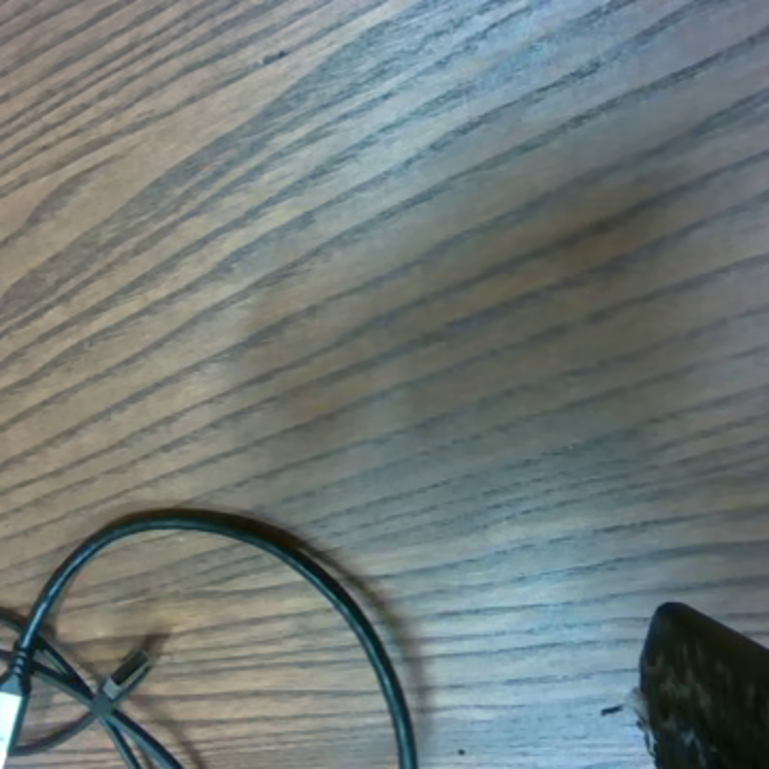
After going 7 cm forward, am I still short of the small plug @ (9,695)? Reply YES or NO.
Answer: YES.
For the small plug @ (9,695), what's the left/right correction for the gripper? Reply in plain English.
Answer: Approximately 9.8 cm left.
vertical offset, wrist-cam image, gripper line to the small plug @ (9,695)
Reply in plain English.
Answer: The small plug @ (9,695) is 11.4 cm down.
